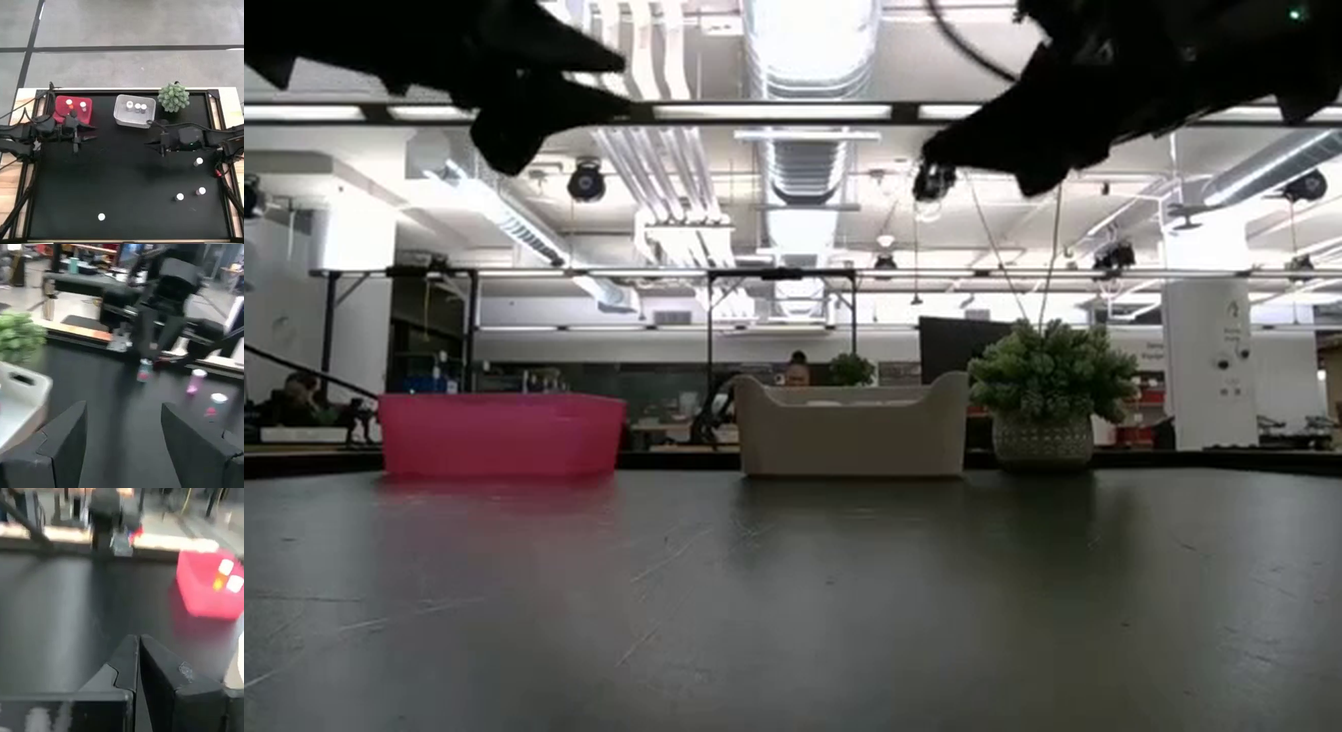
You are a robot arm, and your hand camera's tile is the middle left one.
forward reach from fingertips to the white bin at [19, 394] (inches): 11.8
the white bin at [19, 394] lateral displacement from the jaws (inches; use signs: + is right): -7.0
